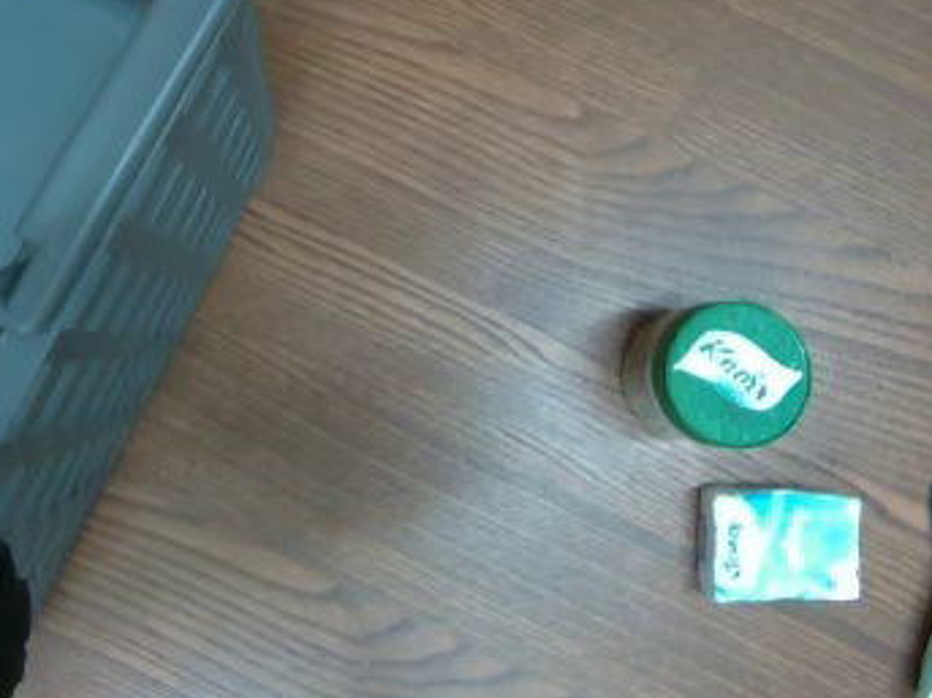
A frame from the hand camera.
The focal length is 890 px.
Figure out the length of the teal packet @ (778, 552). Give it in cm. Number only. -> 7.7
